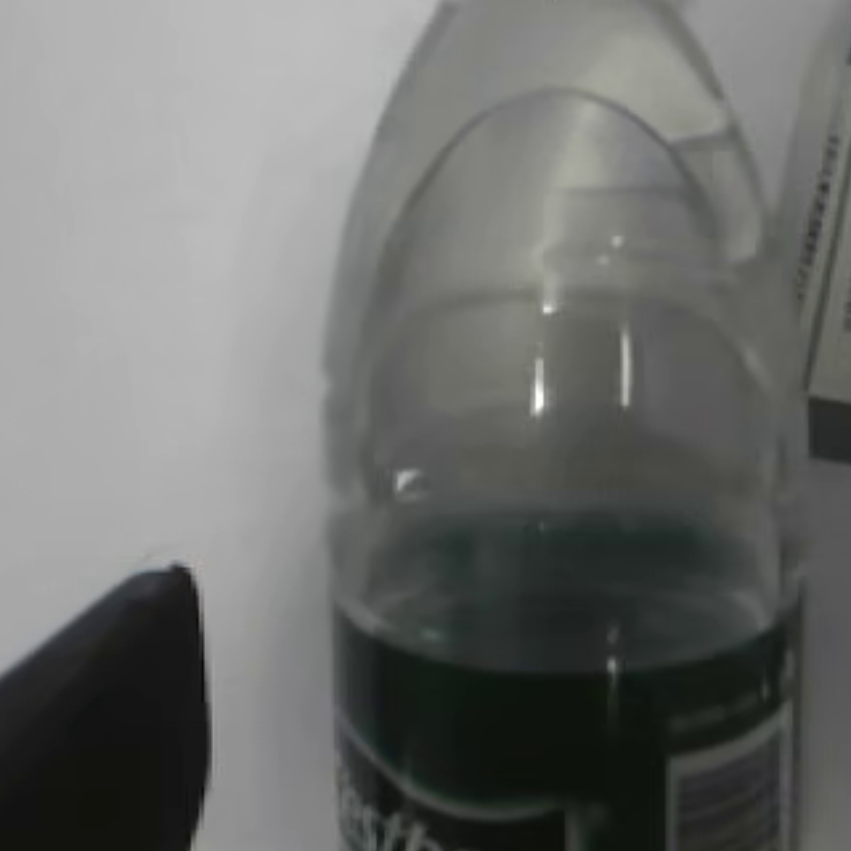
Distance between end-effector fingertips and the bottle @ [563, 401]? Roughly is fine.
0.03 m in a straight line.
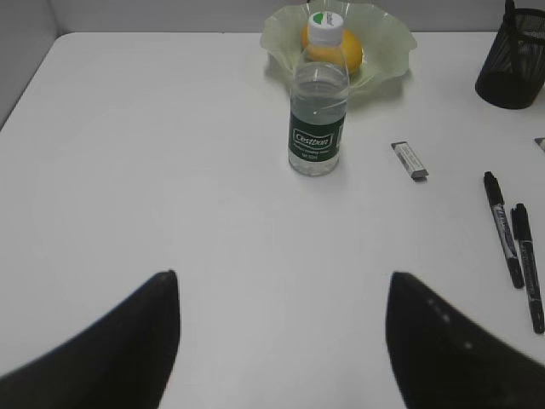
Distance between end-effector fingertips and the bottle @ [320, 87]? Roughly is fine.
0.31 m in a straight line.
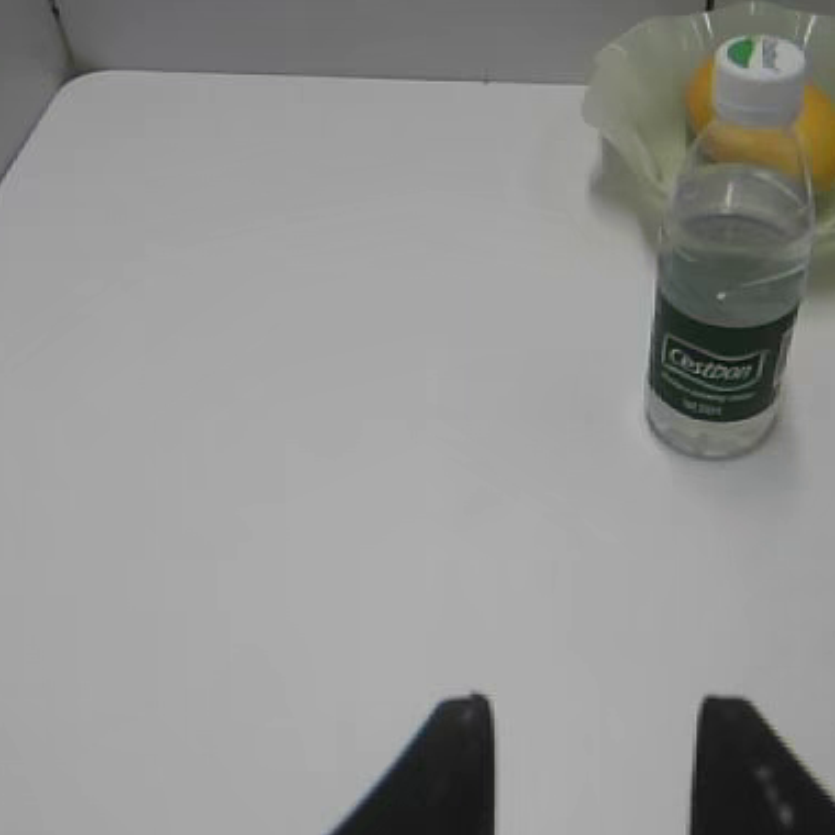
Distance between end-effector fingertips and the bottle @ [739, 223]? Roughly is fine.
0.31 m in a straight line.
